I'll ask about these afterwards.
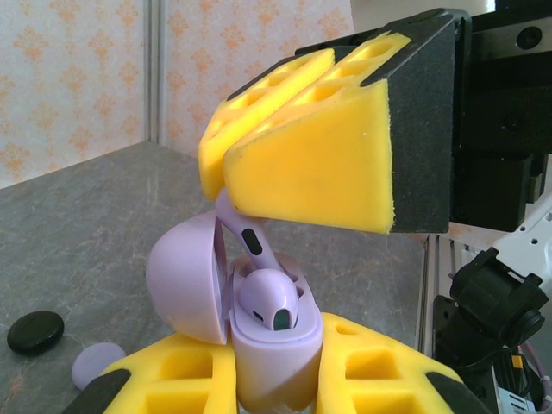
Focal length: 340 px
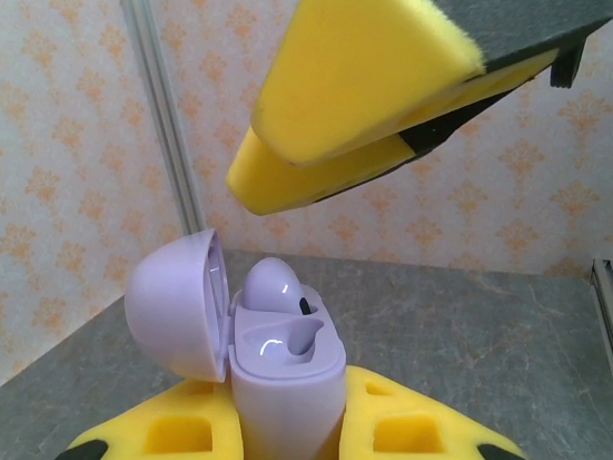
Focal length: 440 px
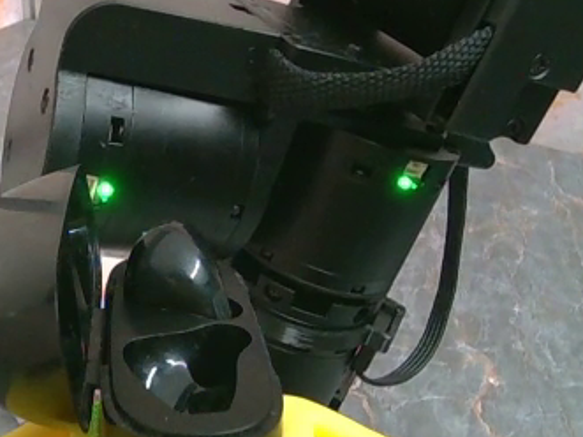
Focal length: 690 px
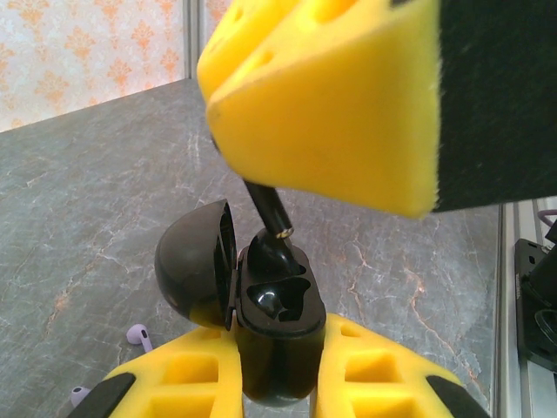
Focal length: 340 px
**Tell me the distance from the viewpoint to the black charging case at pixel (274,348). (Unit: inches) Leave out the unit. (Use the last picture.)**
2.7

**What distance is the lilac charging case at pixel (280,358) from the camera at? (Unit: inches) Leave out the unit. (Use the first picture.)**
2.6

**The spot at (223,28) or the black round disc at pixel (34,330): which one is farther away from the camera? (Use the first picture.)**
spot at (223,28)

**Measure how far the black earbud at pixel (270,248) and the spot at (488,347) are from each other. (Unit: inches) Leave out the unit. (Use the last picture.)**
13.3

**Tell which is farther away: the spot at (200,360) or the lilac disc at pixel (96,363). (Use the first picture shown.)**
lilac disc at pixel (96,363)

